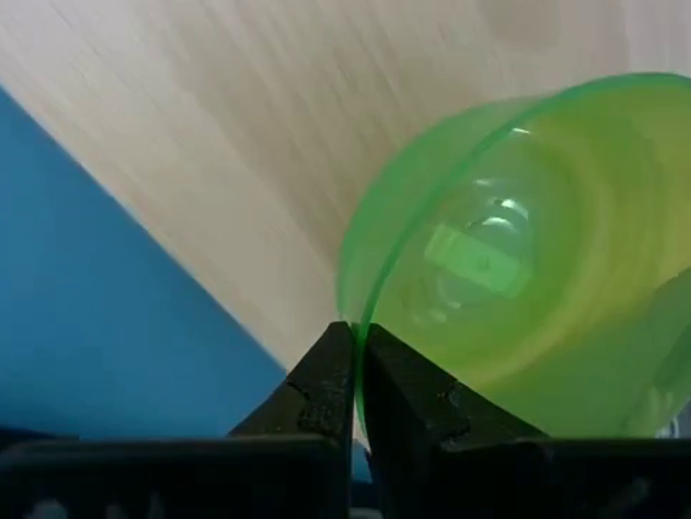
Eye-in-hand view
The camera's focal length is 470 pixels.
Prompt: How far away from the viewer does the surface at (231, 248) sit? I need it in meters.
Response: Roughly 0.162m.

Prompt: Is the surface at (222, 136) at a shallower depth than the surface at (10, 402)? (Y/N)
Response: Y.

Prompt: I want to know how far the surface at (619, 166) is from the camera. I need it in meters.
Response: Roughly 0.138m.

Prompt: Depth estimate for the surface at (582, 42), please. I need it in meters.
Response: Roughly 0.152m.

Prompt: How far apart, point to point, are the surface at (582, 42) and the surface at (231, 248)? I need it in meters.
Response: Roughly 0.132m.

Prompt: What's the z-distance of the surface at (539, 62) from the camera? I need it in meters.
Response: Roughly 0.152m.

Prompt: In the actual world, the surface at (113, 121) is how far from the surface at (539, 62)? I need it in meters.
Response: Roughly 0.134m.

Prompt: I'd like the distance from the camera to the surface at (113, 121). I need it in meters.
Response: Roughly 0.137m.

